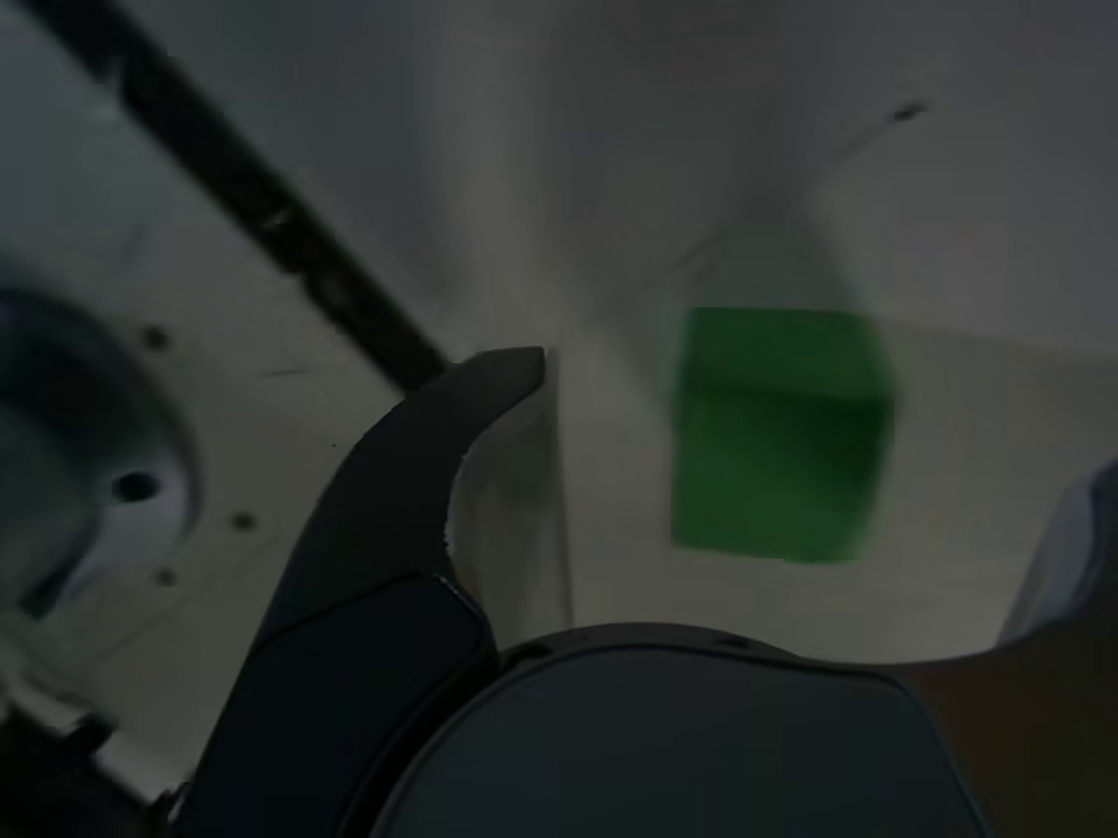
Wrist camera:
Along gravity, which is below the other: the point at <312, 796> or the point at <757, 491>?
the point at <757, 491>

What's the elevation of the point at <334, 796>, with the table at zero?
12.8 cm

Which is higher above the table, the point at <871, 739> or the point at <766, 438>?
the point at <871, 739>

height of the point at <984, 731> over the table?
11.4 cm

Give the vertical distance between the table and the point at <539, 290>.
0.0 cm

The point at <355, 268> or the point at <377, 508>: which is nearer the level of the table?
the point at <355, 268>

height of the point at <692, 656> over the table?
11.2 cm

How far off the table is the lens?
15.4 cm

